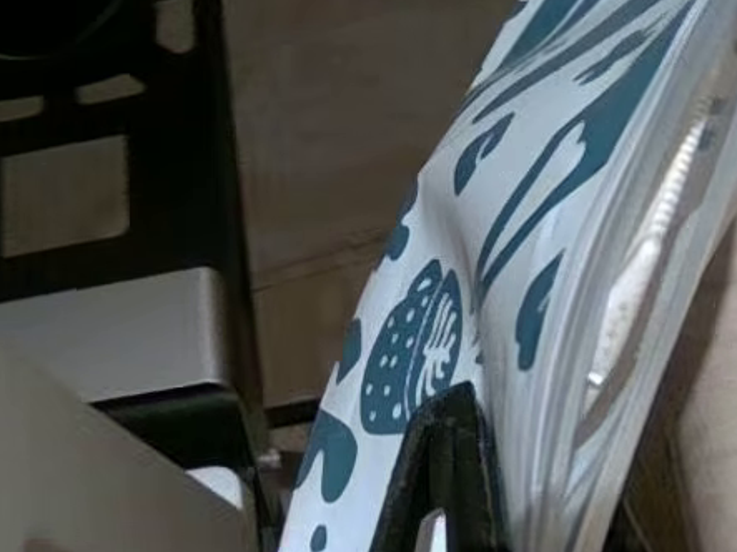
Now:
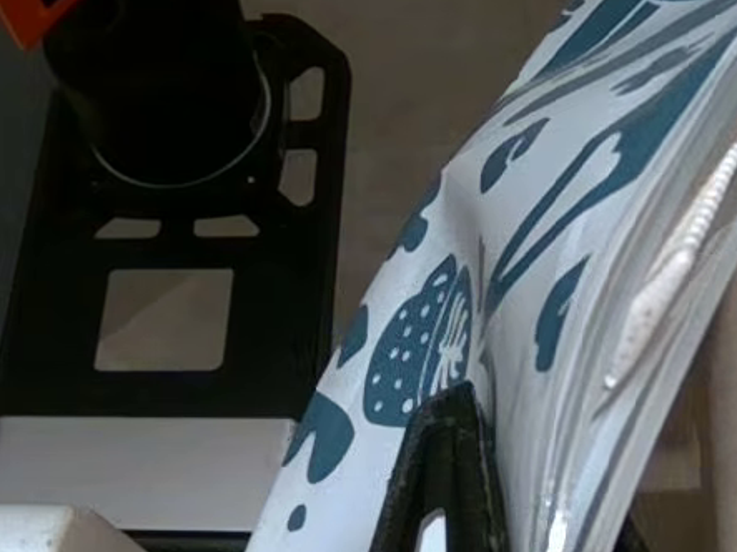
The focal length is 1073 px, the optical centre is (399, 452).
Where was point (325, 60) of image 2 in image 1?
out of view
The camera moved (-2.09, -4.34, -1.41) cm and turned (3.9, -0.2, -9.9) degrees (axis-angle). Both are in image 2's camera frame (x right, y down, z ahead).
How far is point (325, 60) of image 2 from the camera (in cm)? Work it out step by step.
Match in image 1: out of view, so can't triangulate
Depth ≈ 53.9 cm
